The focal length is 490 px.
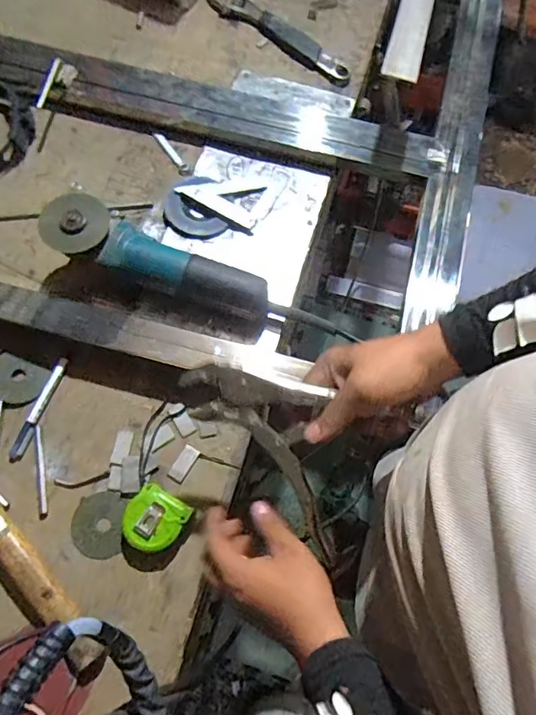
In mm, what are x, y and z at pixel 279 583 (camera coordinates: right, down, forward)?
(9, 193, 422)

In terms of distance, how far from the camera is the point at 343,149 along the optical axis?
0.682m

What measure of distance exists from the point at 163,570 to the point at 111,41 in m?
0.744

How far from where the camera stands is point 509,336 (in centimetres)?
38.3

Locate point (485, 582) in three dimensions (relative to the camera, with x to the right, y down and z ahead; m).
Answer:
(0.108, 0.112, 0.245)

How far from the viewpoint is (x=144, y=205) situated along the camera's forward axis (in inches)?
26.50

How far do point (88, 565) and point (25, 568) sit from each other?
0.063m

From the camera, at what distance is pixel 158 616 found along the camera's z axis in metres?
0.520

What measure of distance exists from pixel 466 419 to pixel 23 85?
2.378ft

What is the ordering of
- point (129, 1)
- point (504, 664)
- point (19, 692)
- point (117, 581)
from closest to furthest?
1. point (504, 664)
2. point (19, 692)
3. point (117, 581)
4. point (129, 1)

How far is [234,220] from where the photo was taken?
26.16 inches

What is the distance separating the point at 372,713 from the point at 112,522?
32.5cm

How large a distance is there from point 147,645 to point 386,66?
25.86 inches

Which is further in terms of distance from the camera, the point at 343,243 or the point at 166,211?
the point at 343,243

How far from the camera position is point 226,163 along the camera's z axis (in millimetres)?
702

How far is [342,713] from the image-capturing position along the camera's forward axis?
0.361m

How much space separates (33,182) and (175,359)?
0.348 m

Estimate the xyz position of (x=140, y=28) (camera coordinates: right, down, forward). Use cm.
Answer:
(-19.3, -49.8, 74.8)

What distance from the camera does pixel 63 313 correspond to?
579 millimetres

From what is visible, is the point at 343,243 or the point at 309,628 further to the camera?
the point at 343,243

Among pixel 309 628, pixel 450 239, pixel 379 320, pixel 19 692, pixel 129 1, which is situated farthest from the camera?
pixel 379 320

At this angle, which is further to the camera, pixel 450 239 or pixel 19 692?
pixel 450 239

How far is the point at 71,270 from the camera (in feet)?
2.109
